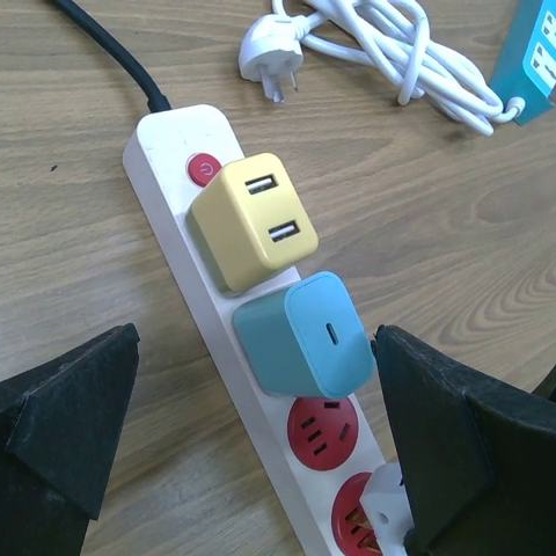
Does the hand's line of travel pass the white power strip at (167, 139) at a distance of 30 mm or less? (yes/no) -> no
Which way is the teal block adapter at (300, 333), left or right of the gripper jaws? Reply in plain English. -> Horizontally, the teal block adapter at (300, 333) is offset from the gripper to the right.
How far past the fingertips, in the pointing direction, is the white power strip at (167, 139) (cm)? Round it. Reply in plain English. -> Ignoring sideways offset, the white power strip at (167, 139) is ahead of the fingertips along the gripper's axis by 9 cm.
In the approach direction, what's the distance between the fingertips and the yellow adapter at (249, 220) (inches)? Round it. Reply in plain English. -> In the gripper's forward direction, the gap from the tips to the yellow adapter at (249, 220) measures 1 in.
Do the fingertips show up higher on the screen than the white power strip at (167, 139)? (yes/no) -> No.
